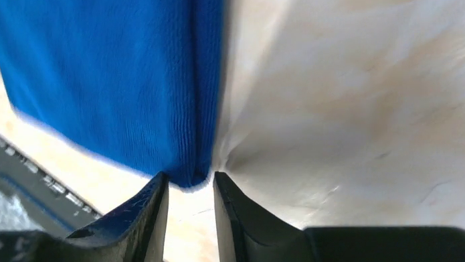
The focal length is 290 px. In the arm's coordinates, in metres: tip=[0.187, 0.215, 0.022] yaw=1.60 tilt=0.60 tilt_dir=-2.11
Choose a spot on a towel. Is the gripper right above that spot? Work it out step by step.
Towel: pixel (106, 40)
Going straight down, the gripper lands at: (195, 173)
Gap right in the picture ≈ -0.046 m
Gap up in the picture ≈ 0.062 m
Picture right, in the arm's axes = (cos(yaw), sin(yaw)) = (cos(1.60), sin(1.60)) = (-0.029, 1.000)
Picture up, in the arm's axes = (-sin(yaw), cos(yaw)) = (-1.000, -0.029)
Move = gap right × picture right + gap up × picture up = -0.046 × (-0.029, 1.000) + 0.062 × (-1.000, -0.029) = (-0.061, -0.048) m
New position = tip + move = (0.187, 0.215) + (-0.061, -0.048) = (0.126, 0.167) m
Length of the move = √((-0.061)² + (-0.048)²) = 0.078 m
Lined up (within 0.02 m)? 0.078 ≥ 0.02, so no
